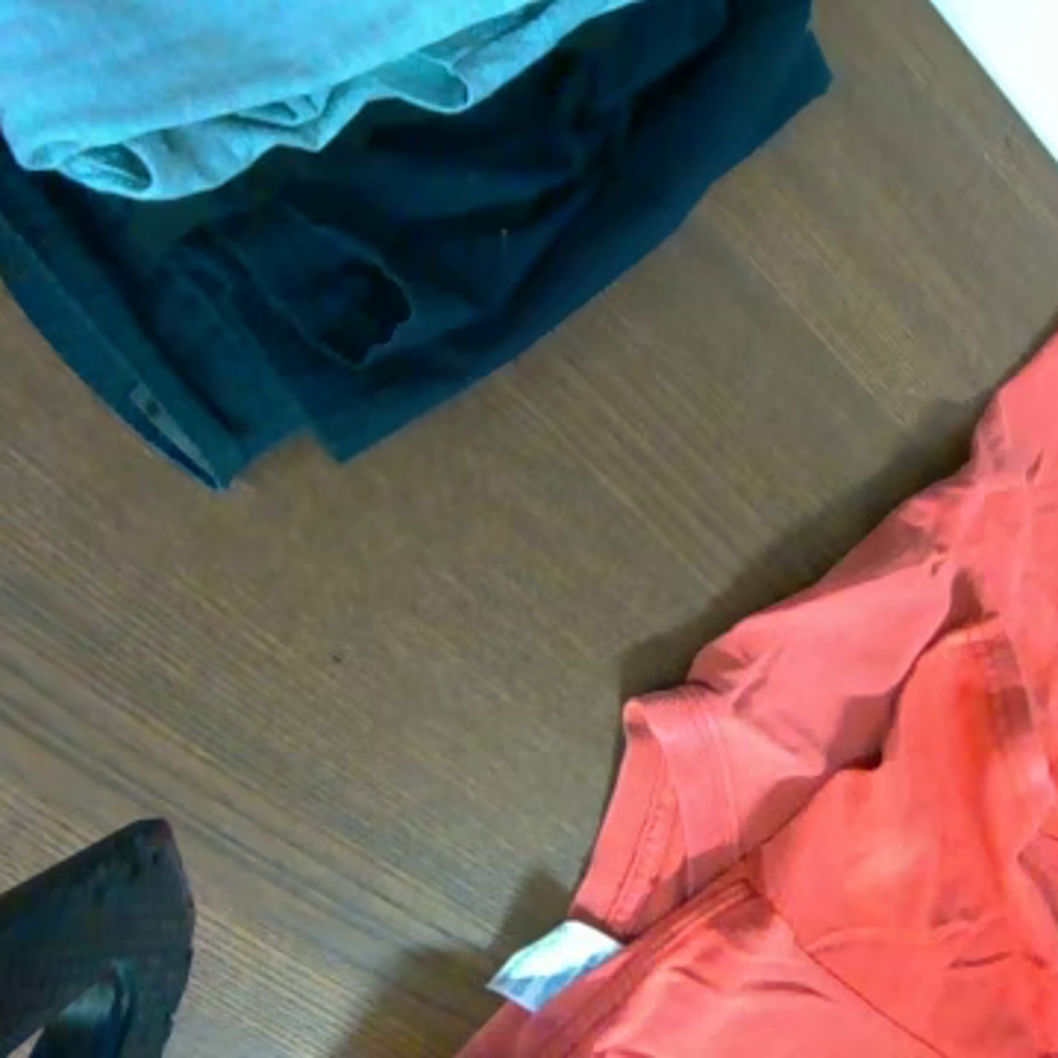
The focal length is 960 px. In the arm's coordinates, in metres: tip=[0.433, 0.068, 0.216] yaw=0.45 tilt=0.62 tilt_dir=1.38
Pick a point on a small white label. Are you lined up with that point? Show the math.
Small white label: pixel (574, 950)
Spot straight below the gripper: (373, 656)
Error right in the picture ≈ 0.066 m
Error up in the picture ≈ -0.100 m
Picture right, in the arm's axes = (cos(yaw), sin(yaw)) = (cos(0.45), sin(0.45)) = (0.900, 0.435)
Picture up, in the arm's axes = (-sin(yaw), cos(yaw)) = (-0.435, 0.900)
Move = error right × picture right + error up × picture up = 0.066 × (0.900, 0.435) + (-0.100) × (-0.435, 0.900) = (0.103, -0.061) m
Target = tip + move = (0.433, 0.068) + (0.103, -0.061) = (0.536, 0.007) m
Length of the move = √(0.103² + (-0.061)²) = 0.120 m
Lined up (within 0.02 m)? 0.120 ≥ 0.02, so no
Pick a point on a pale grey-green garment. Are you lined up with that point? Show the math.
Pale grey-green garment: pixel (142, 89)
Spot straight below the gripper: (373, 656)
Error right in the picture ≈ -0.062 m
Error up in the picture ≈ 0.139 m
Picture right, in the arm's axes = (cos(yaw), sin(yaw)) = (cos(0.45), sin(0.45)) = (0.900, 0.435)
Picture up, in the arm's axes = (-sin(yaw), cos(yaw)) = (-0.435, 0.900)
Move = error right × picture right + error up × picture up = -0.062 × (0.900, 0.435) + 0.139 × (-0.435, 0.900) = (-0.116, 0.098) m
Target = tip + move = (0.433, 0.068) + (-0.116, 0.098) = (0.317, 0.166) m
Length of the move = √((-0.116)² + 0.098²) = 0.152 m
Lined up (within 0.02 m)? 0.152 ≥ 0.02, so no
